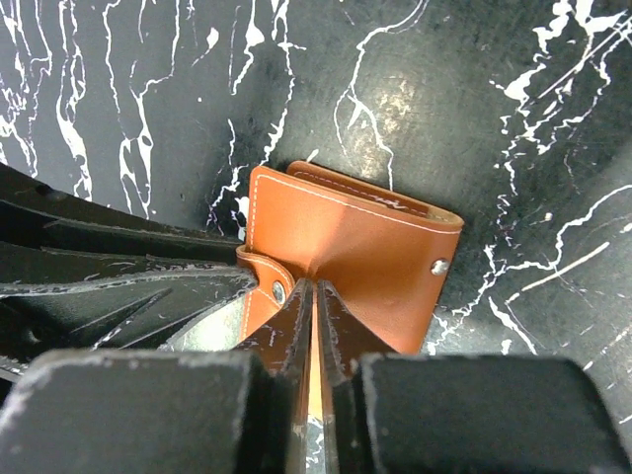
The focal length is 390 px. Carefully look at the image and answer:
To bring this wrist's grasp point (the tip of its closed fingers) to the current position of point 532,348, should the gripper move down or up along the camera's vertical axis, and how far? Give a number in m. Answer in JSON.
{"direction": "down", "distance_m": 0.018}

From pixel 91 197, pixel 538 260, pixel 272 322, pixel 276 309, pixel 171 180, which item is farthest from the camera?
pixel 91 197

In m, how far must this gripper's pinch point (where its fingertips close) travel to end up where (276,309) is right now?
0.02

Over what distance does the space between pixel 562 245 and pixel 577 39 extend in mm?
59

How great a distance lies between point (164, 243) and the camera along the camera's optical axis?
15.6cm

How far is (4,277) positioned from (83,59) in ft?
0.46

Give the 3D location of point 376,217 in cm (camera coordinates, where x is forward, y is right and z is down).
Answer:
(13.0, 1.9, -0.8)

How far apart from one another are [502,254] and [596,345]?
0.137 ft

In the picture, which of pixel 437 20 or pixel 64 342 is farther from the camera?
pixel 64 342

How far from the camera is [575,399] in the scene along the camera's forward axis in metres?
0.03

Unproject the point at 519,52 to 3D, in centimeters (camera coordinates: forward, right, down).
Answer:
(11.1, 5.8, -5.4)

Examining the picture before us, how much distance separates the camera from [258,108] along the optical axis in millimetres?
158

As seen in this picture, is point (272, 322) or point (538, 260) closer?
point (272, 322)

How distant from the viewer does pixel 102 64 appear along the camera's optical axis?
0.632 ft

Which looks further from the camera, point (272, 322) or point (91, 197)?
point (91, 197)

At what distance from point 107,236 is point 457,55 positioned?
138 millimetres

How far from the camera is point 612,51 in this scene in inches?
3.98

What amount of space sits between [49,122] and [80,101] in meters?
0.04

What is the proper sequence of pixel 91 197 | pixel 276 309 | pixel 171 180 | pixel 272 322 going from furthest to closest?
pixel 91 197 → pixel 171 180 → pixel 276 309 → pixel 272 322

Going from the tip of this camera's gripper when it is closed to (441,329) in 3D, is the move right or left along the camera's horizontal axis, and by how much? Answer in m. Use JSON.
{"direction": "right", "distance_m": 0.049}

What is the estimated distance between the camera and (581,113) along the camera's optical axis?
0.11 meters

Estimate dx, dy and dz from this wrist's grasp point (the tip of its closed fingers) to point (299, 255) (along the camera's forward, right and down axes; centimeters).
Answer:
(0.0, -0.6, -1.4)

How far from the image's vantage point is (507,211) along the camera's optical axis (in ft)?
0.41

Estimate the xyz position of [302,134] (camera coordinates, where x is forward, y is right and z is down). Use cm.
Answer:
(15.2, -0.7, -4.2)

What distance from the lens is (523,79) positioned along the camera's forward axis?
0.11 metres

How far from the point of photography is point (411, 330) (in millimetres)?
139
